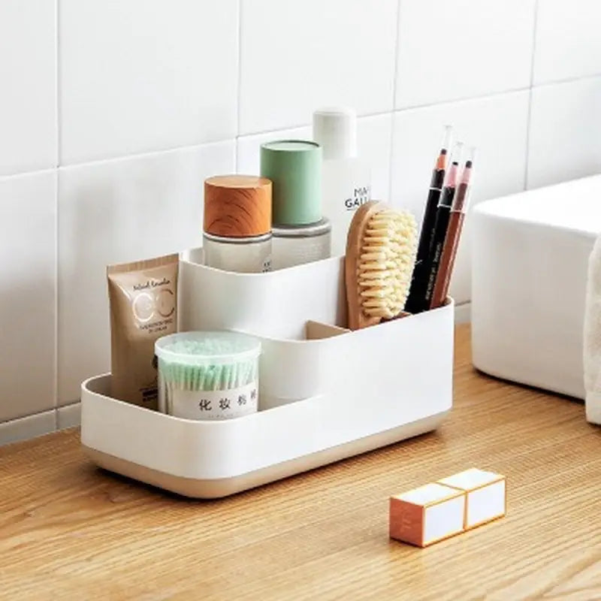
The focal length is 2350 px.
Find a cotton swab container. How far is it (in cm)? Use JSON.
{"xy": [208, 375], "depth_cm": 145.9}
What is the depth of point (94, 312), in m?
1.61
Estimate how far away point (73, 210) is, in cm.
157.3
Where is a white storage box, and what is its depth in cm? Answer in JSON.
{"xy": [294, 386], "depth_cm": 150.8}
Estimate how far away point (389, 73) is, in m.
1.78
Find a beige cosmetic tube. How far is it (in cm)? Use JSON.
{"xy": [140, 324], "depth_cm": 150.6}
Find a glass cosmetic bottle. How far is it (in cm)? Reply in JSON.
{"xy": [341, 171], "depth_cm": 159.8}
